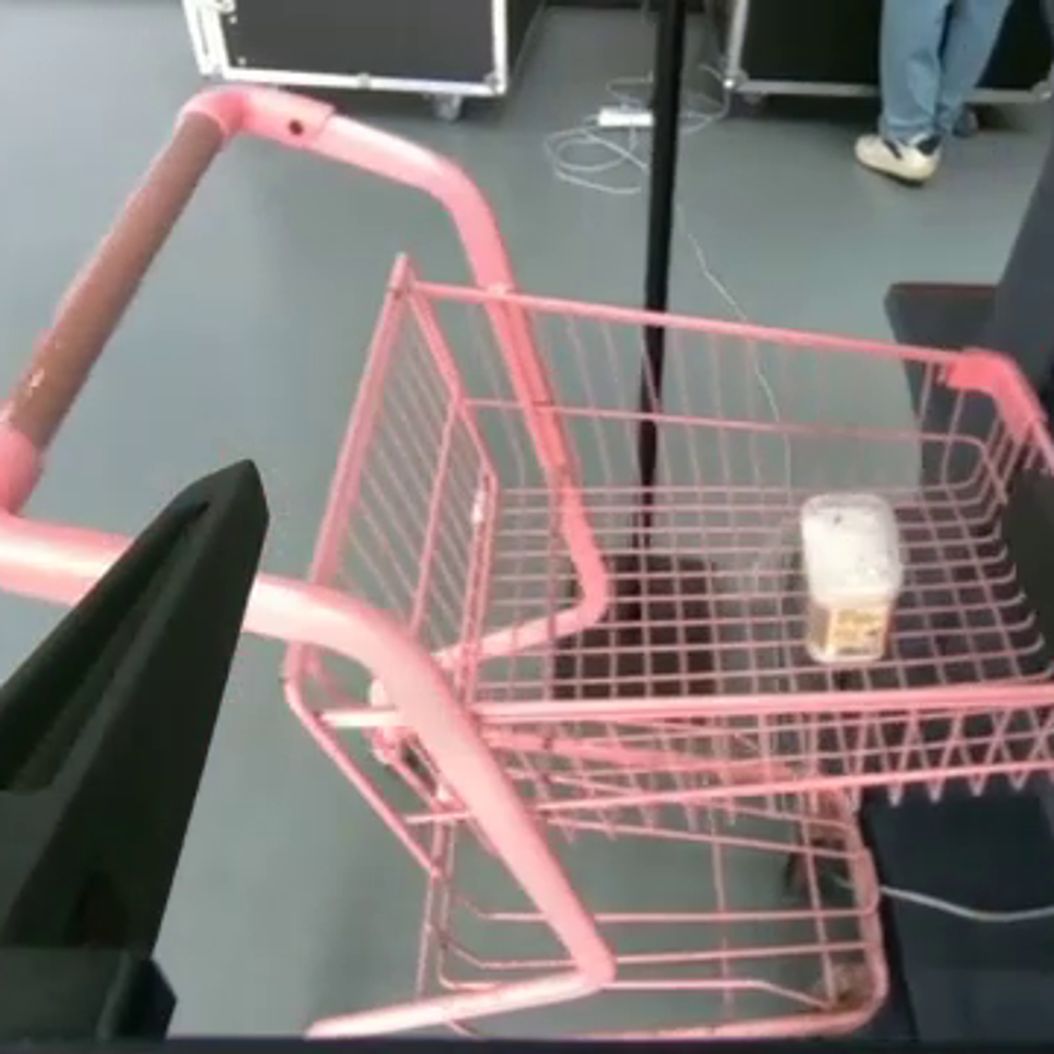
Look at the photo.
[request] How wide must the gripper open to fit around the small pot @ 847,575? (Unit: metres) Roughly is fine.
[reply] 0.06 metres.
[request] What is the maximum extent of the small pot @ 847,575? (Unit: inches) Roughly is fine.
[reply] 5 inches.
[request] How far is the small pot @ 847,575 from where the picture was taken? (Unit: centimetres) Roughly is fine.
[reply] 63 centimetres.
